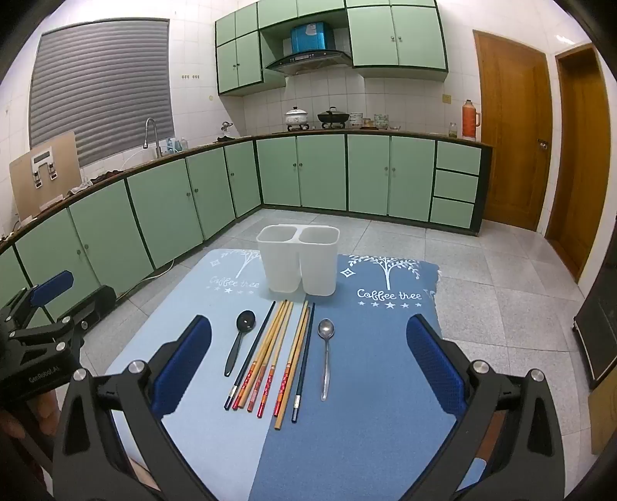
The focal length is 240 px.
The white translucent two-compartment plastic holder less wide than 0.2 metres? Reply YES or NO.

YES

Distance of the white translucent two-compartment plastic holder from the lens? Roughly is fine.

0.43 metres.

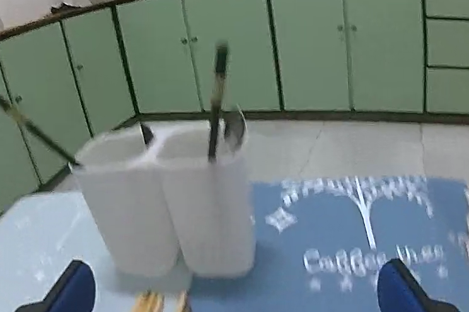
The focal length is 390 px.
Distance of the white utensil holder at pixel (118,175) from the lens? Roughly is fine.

0.30 metres.

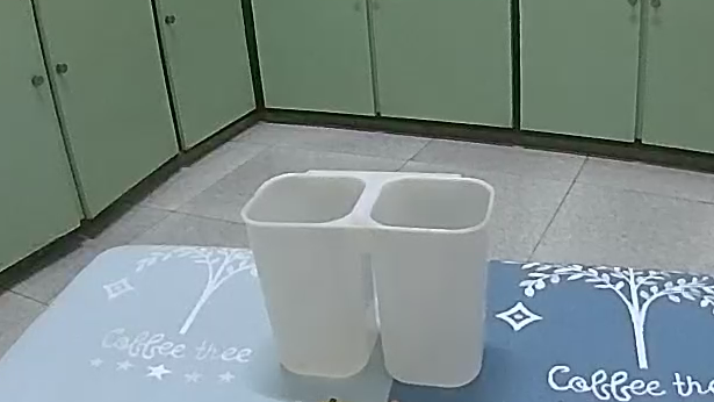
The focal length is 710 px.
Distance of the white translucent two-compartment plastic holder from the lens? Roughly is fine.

0.43 metres.

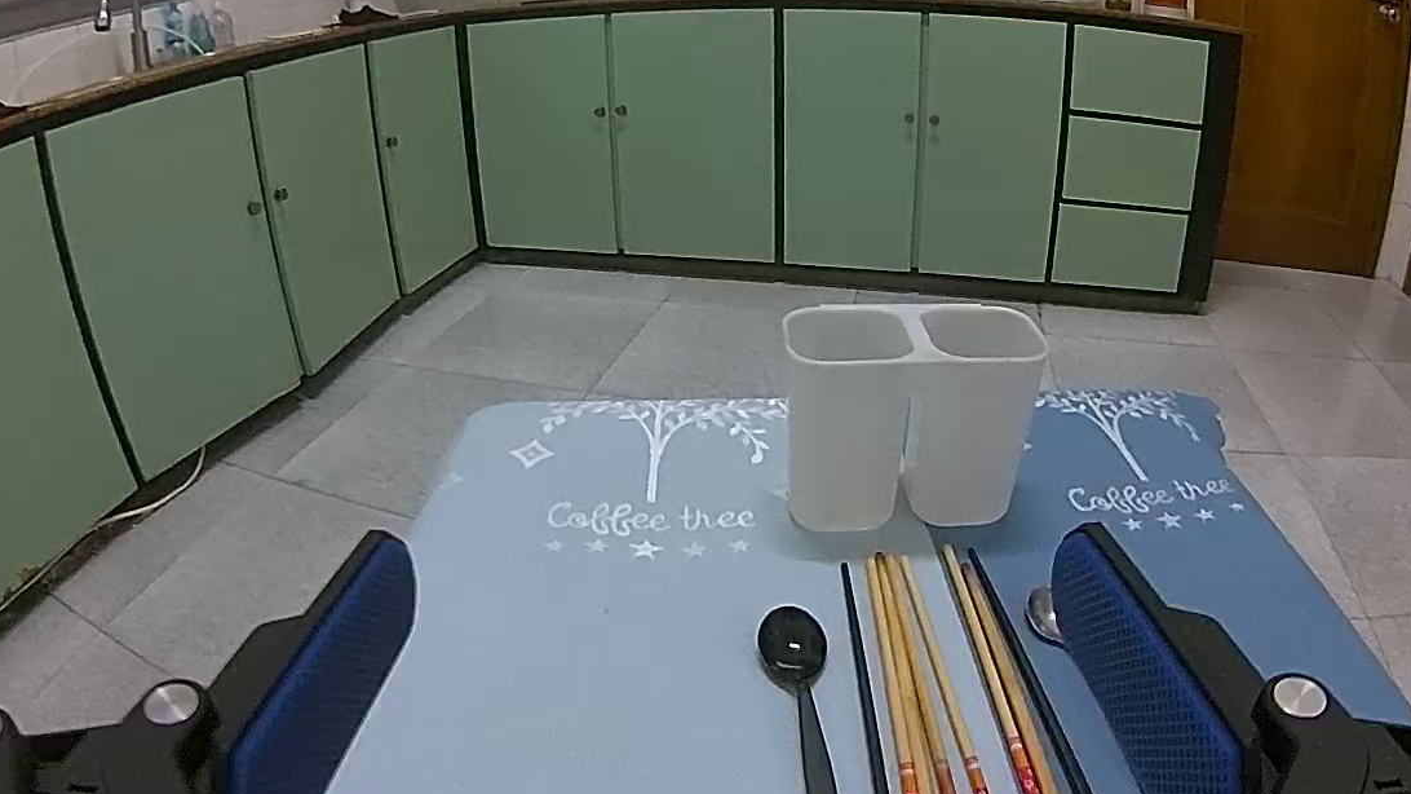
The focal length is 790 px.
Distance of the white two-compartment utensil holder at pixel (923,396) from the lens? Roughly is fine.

0.43 metres.

